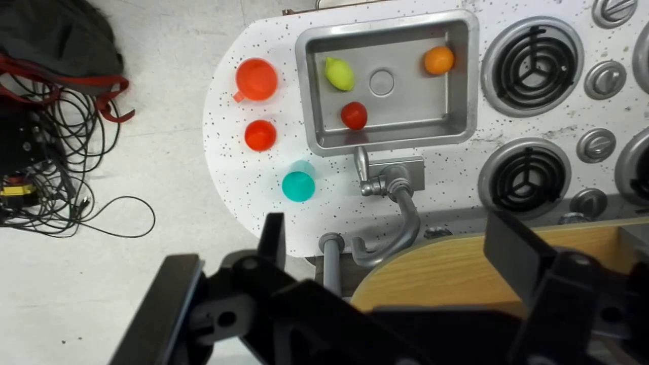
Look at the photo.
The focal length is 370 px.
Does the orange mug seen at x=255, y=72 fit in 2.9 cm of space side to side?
No
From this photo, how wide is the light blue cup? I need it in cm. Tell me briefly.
Edge to edge, the light blue cup spans 4.5 cm.
